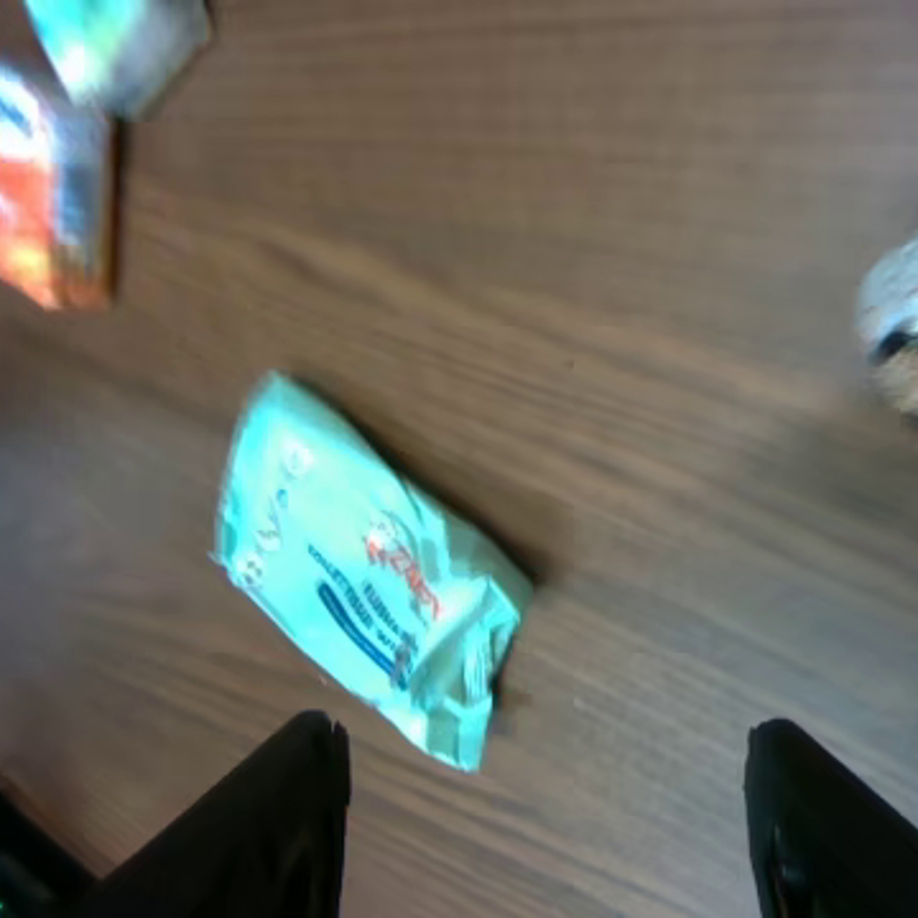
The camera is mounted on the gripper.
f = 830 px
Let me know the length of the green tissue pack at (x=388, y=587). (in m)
close to 0.11 metres

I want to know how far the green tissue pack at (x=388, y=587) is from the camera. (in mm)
It's about 244 millimetres away.

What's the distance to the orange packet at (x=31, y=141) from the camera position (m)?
About 0.28 metres.

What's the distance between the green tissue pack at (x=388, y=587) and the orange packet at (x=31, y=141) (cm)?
Around 20 centimetres, point to point.

